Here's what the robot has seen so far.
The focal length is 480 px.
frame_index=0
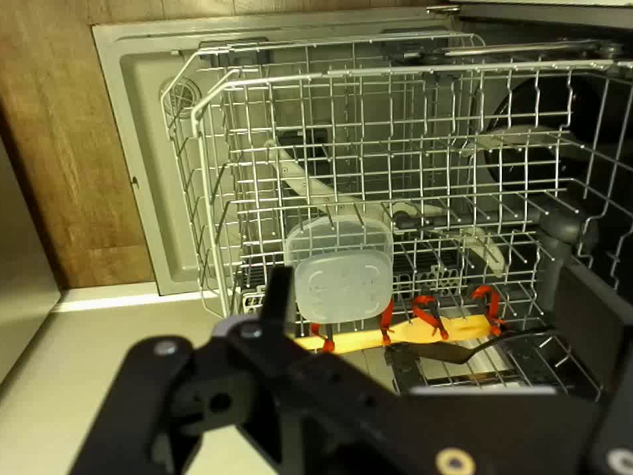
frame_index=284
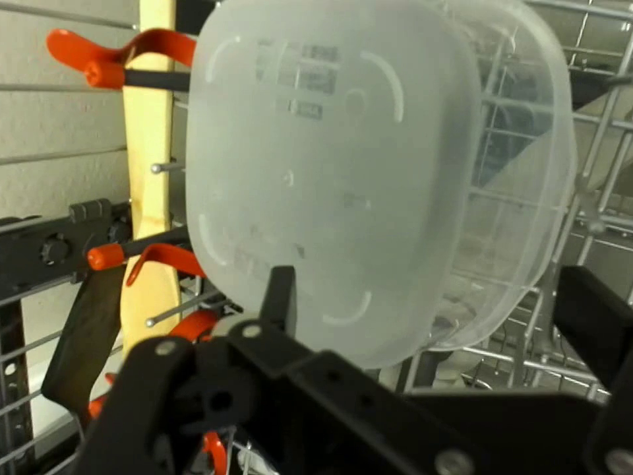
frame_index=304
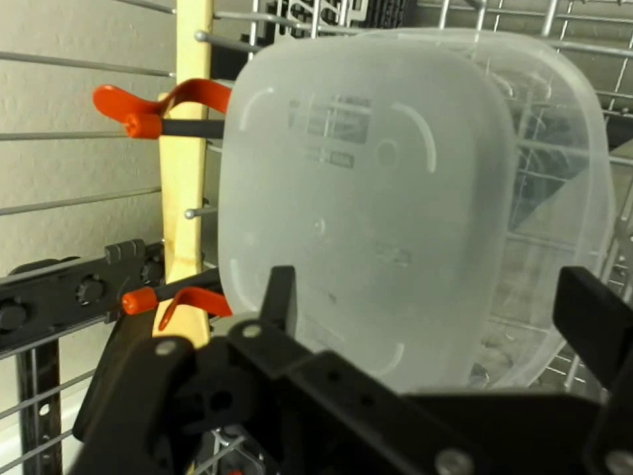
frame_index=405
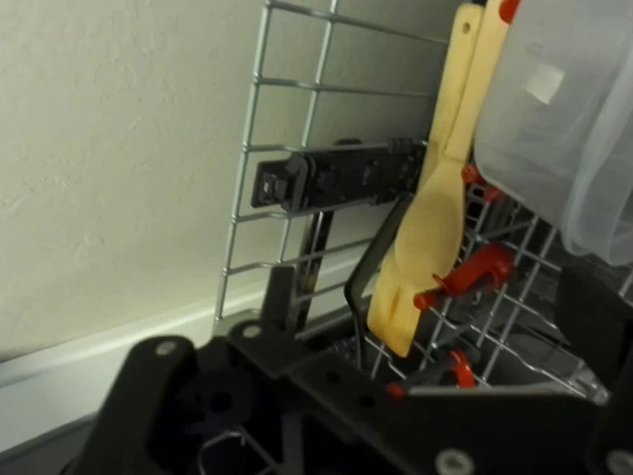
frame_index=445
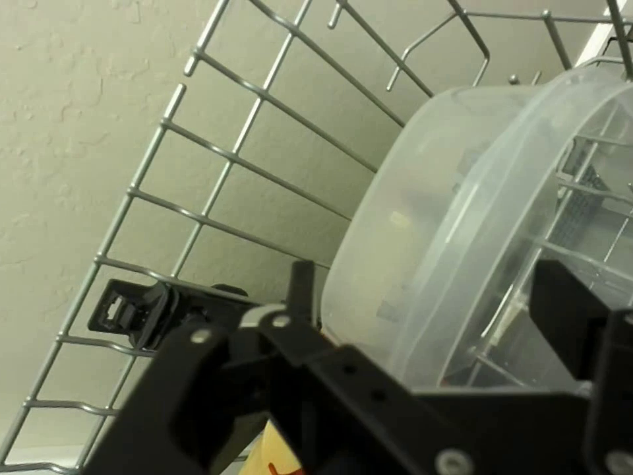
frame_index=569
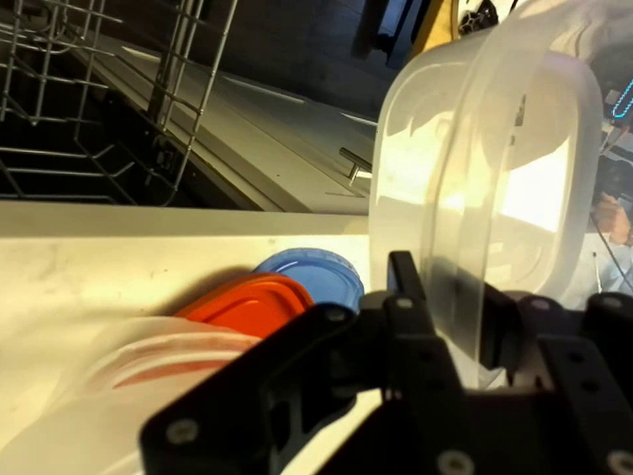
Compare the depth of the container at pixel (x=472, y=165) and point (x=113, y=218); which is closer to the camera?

the container at pixel (x=472, y=165)

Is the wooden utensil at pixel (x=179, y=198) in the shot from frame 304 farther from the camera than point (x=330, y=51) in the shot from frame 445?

no

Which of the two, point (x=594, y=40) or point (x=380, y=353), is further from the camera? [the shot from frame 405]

point (x=380, y=353)

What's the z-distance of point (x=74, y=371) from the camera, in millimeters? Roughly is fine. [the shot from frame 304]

362 mm

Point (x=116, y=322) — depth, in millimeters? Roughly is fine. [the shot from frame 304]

359 mm

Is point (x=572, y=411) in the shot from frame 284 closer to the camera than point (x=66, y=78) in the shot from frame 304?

yes

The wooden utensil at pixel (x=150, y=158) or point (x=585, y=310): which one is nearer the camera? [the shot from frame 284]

point (x=585, y=310)

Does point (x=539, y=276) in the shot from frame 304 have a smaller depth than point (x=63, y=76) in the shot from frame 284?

yes

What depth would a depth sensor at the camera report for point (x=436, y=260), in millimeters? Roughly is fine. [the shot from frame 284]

164 mm

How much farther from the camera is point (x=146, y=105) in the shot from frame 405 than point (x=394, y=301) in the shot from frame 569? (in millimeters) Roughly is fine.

246 mm

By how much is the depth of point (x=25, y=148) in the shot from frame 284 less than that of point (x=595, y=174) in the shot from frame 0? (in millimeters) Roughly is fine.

237 mm

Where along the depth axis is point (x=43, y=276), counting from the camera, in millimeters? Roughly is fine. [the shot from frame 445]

382 mm

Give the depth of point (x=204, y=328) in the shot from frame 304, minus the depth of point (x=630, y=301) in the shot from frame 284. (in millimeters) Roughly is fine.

89 mm

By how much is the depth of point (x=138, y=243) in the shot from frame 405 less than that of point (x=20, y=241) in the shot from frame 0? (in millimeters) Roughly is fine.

753 mm

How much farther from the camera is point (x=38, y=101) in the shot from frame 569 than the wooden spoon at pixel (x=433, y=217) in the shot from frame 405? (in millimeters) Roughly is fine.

176 mm

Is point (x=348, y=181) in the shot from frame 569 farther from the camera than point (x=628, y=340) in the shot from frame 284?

yes

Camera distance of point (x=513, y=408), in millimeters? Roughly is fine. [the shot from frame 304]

92 mm

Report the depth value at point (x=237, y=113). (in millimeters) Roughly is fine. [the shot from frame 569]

871 mm

